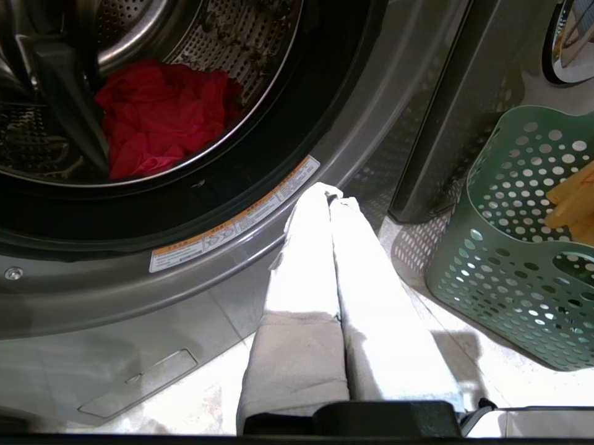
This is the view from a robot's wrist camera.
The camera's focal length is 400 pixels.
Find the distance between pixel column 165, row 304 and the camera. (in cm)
47.4 cm.
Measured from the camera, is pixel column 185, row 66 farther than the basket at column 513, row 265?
Yes.
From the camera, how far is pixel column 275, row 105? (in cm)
52.1 cm.
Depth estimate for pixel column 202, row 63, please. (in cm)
71.8 cm.
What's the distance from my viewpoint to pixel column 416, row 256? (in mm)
840 mm.
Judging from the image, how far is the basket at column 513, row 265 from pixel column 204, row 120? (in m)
0.503 m.
